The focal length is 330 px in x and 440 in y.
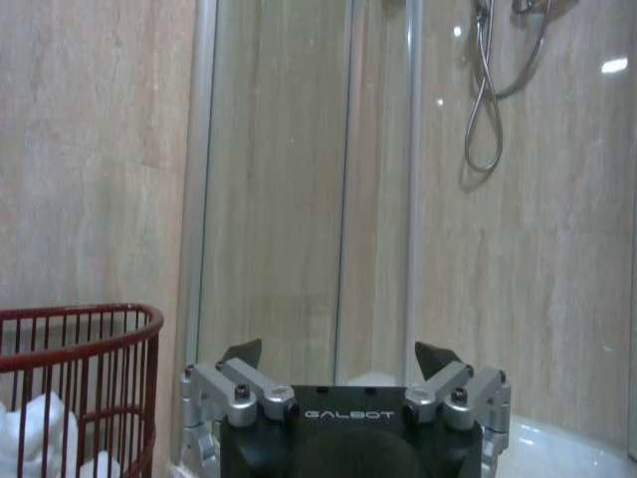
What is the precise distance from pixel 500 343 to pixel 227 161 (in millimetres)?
907

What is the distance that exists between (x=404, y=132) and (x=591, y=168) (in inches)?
32.71

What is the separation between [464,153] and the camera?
3.770 feet

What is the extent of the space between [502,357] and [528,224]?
0.322 m

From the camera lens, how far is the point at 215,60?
2.267ft

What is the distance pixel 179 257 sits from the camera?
66.4cm

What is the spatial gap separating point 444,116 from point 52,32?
44.26 inches

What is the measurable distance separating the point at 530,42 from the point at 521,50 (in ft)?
0.102

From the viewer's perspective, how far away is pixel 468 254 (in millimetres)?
1100

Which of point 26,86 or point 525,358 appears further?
point 525,358

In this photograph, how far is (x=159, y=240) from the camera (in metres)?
0.634

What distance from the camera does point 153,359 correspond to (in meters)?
0.497

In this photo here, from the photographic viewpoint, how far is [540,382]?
37.37 inches

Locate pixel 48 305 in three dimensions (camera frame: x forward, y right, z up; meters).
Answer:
(0.503, -0.427, -0.072)

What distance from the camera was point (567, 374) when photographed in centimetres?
91.8

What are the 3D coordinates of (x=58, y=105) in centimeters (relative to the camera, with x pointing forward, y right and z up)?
(51.6, -42.2, 16.6)

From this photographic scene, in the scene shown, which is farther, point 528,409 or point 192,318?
point 528,409

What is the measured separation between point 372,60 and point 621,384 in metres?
0.939

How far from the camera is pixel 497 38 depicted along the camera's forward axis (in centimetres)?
113.1

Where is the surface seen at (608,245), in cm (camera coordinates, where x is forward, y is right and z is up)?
(90.7, 80.6, -0.3)

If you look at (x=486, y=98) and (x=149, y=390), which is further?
(x=486, y=98)
